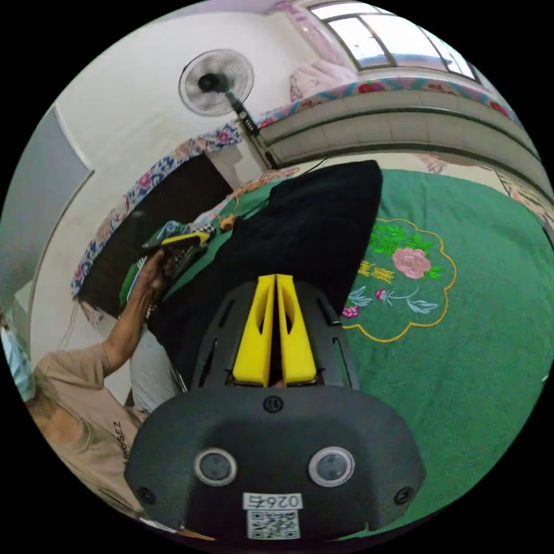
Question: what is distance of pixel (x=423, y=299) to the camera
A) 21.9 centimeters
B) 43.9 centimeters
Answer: A

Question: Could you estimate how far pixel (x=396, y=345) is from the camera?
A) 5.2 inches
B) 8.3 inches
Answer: B

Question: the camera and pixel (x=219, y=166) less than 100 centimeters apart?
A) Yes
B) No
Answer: B

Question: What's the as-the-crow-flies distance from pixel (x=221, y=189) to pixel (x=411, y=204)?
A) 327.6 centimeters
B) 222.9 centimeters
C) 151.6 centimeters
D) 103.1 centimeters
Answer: C

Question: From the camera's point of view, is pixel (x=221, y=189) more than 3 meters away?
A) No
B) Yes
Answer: A

